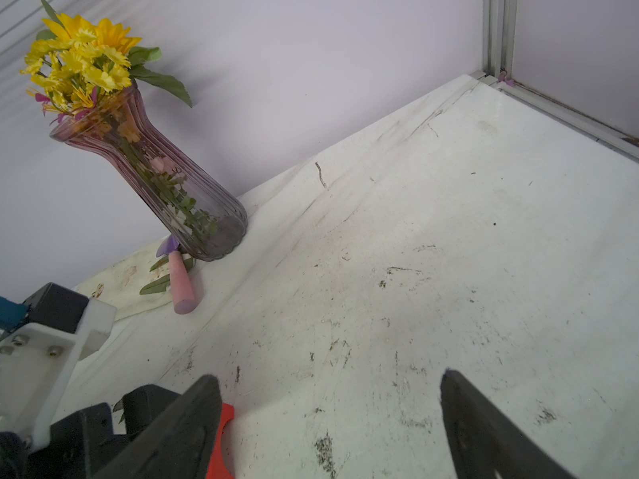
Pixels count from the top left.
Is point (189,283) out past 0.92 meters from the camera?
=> nope
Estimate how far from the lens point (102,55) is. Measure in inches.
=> about 9.8 inches
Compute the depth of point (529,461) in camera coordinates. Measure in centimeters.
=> about 5.7 centimeters
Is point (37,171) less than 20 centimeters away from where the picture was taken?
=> nope
